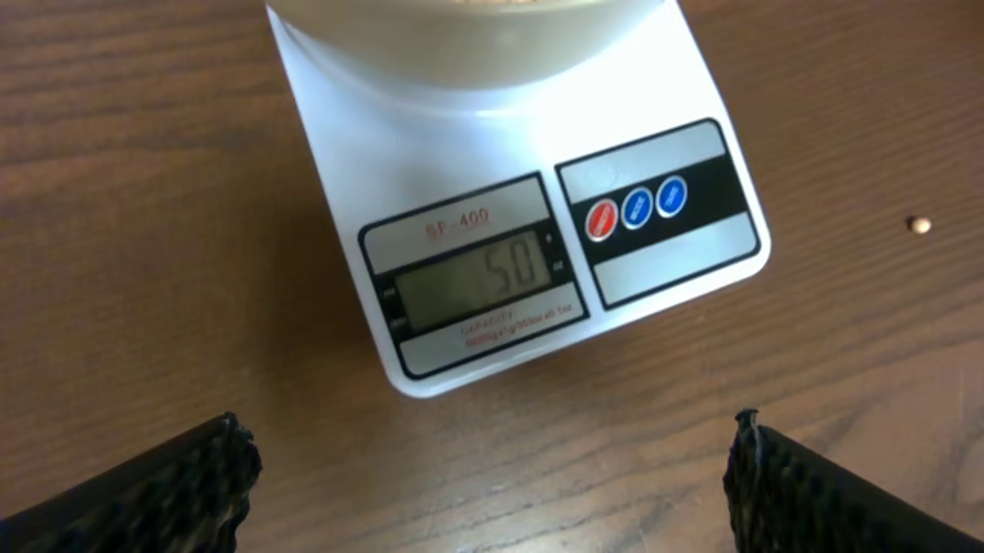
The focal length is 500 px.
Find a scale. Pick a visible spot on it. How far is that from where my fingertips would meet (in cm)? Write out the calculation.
Where the fingertips would meet: pixel (490, 453), depth ≈ 9.5 cm
Scale: pixel (545, 201), depth ≈ 17.5 cm
Ahead = object depth - fingertip depth = 17.5 - 9.5 = 8.0 cm
Right of the fingertips ≈ 1.8 cm
Down from the fingertips ≈ -6.0 cm
Total distance = √(ahead² + right² + down²) = √(8.0² + 1.8² + (-6.0)²) = 10.2 cm
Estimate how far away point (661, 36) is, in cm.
18.8
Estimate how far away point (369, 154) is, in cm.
16.9
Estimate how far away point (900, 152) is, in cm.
21.7
